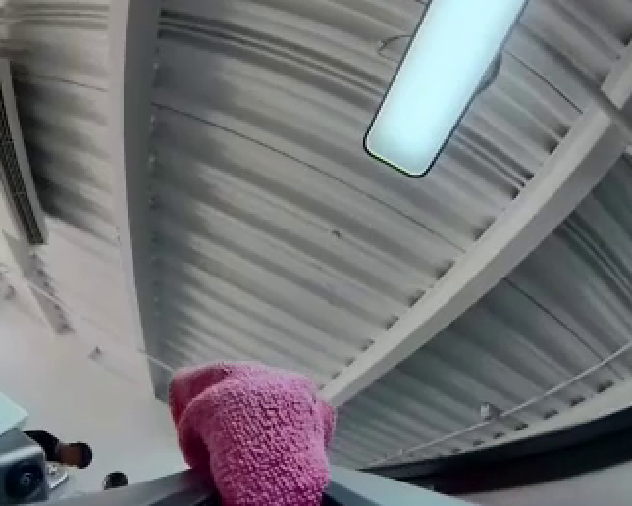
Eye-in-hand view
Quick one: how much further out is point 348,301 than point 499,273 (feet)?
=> It's 1.6ft deeper.
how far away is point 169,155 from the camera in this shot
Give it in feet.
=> Somewhere near 4.3ft.
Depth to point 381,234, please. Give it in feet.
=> That's 4.2ft.
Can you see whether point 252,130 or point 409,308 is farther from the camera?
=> My answer is point 409,308.
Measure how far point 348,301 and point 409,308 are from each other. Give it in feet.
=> I'd say 1.0ft.
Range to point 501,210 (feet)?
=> About 3.5ft from the camera.
